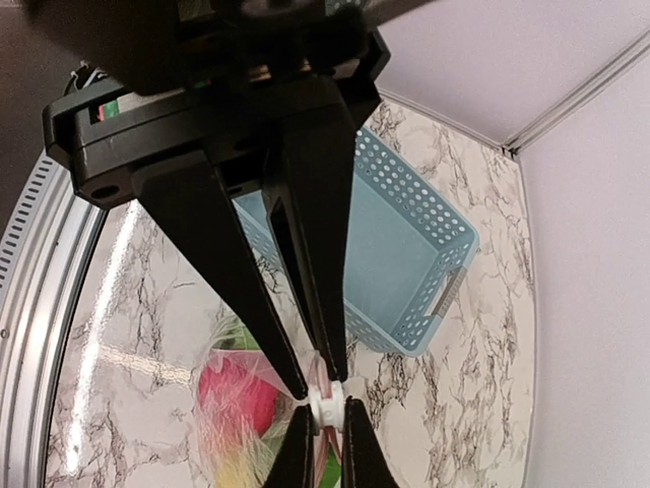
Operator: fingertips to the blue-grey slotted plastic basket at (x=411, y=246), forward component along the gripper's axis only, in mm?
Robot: roughly 388 mm
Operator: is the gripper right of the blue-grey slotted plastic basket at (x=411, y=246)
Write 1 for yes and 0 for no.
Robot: 0
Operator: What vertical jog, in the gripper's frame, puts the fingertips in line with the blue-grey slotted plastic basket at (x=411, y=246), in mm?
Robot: down by 140 mm
